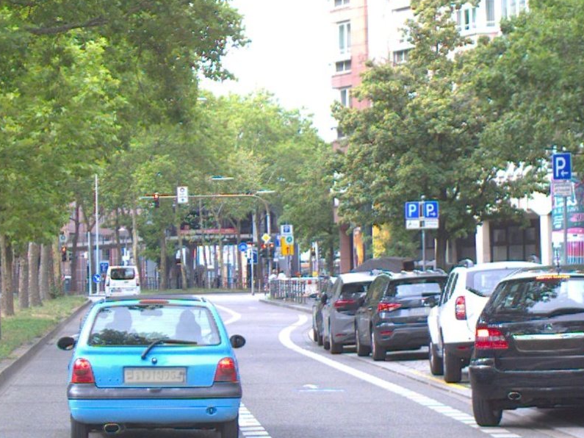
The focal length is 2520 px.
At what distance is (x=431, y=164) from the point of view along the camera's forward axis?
68800 millimetres

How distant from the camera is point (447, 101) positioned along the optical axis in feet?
225

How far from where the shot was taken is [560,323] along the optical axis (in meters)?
24.8

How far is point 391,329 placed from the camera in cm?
4389

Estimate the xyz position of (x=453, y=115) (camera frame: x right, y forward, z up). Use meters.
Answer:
(4.39, 69.19, 2.79)

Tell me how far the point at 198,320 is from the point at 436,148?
47.1 meters

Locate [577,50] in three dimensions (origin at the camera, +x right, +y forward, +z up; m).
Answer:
(4.07, 36.49, 2.40)

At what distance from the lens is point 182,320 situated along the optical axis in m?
22.1

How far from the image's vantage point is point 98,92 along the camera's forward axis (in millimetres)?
66923

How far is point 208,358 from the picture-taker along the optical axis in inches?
871

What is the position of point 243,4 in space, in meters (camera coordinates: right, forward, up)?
(-1.06, 55.12, 4.66)

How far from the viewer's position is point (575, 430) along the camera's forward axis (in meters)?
24.7

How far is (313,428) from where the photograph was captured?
25.4m
